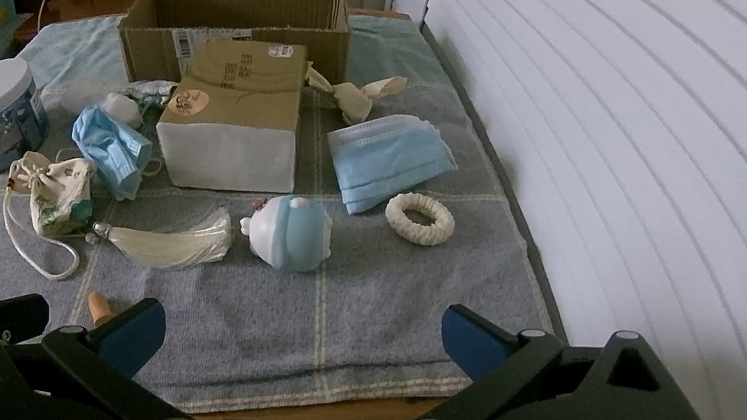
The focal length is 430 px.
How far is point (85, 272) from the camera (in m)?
0.255
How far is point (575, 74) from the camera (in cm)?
24.9
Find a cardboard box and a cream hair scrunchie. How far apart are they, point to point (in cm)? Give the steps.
Cardboard box: pixel (228, 123), depth ≈ 27.1 cm
Cream hair scrunchie: pixel (436, 233), depth ≈ 27.7 cm
Difference in the image plane ≈ 15.4 cm
Depth difference = 27.7 - 27.1 = 0.6 cm
Distance = √(difference in the image plane² + depth difference²) = √(15.4² + 0.6²) = 15.4 cm
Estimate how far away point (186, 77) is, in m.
0.307
